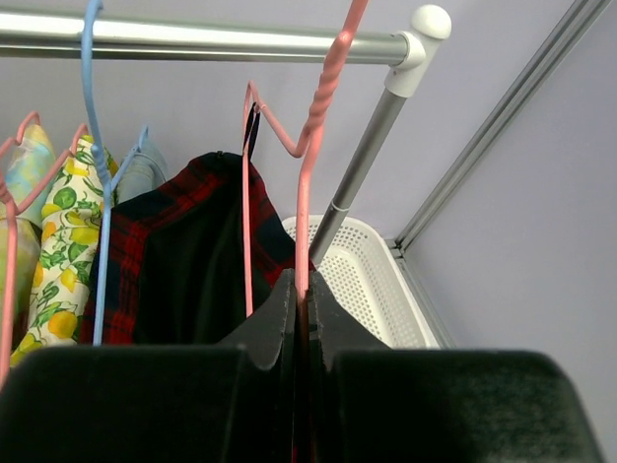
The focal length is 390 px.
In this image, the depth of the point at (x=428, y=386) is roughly 0.03 meters.
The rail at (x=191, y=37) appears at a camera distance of 0.19 meters.
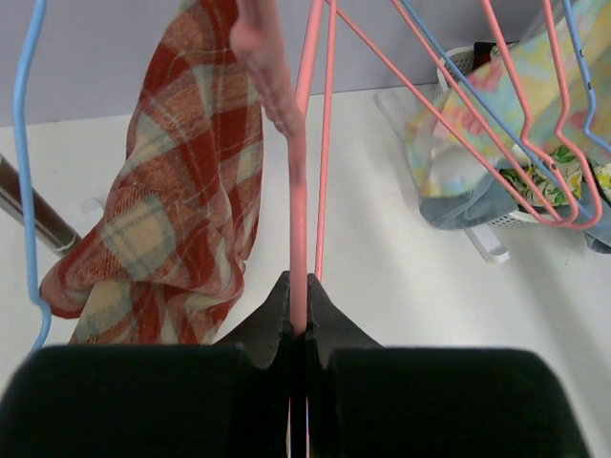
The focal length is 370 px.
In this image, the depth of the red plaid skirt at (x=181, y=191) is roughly 0.25 meters.
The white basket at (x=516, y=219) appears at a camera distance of 0.57 meters.
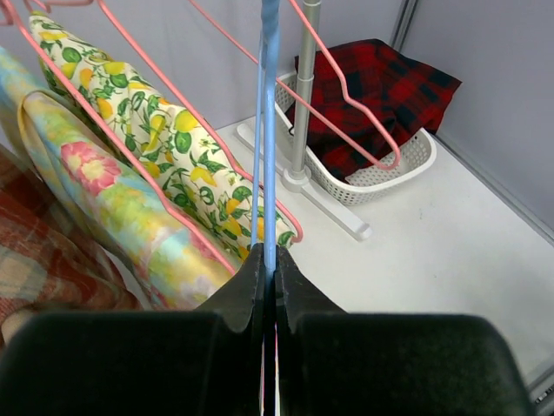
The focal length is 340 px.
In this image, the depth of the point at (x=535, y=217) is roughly 0.68 meters.
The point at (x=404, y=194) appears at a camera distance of 0.69 meters.
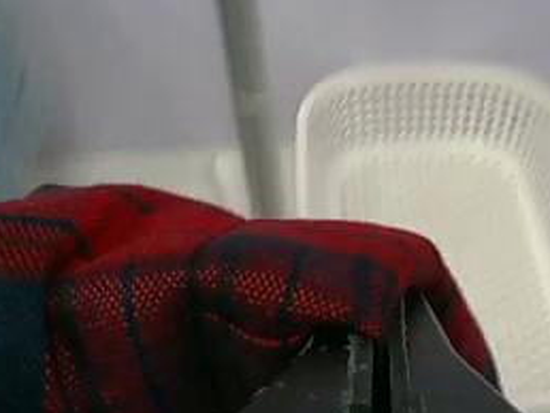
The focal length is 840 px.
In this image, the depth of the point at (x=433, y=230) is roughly 0.75 meters.
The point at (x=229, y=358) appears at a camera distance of 0.12 meters.
